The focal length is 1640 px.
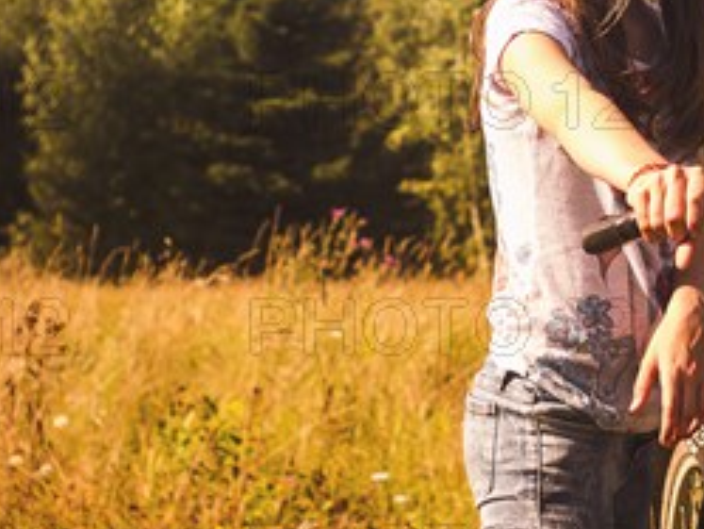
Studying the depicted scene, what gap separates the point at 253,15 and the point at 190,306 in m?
20.1

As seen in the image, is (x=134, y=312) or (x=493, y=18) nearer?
(x=493, y=18)

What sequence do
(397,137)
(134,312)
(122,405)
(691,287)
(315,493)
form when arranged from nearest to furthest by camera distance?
(691,287) < (315,493) < (122,405) < (134,312) < (397,137)

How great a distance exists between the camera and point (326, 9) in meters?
28.2

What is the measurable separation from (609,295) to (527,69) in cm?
34

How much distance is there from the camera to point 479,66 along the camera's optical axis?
7.68 feet

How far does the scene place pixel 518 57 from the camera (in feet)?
7.08

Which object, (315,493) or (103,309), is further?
(103,309)

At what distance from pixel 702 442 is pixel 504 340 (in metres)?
0.59

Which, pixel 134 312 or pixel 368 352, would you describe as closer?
pixel 368 352

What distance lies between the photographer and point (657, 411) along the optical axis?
2.24 m

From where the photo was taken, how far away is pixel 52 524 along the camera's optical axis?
5440mm

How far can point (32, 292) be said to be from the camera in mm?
8605

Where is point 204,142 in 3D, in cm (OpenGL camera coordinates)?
(-254, 212, -2883)

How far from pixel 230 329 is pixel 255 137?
2076cm

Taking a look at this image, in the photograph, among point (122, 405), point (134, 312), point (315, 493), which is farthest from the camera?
point (134, 312)

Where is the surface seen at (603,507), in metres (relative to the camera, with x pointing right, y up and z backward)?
(0.35, -0.34, -2.27)

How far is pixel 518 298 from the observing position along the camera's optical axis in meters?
2.27

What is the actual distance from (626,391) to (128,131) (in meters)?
27.9

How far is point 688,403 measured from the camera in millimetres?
2014

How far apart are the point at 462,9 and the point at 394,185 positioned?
3.43 m

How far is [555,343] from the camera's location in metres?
2.22

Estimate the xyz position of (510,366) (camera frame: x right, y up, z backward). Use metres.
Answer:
(0.22, -0.14, -2.24)
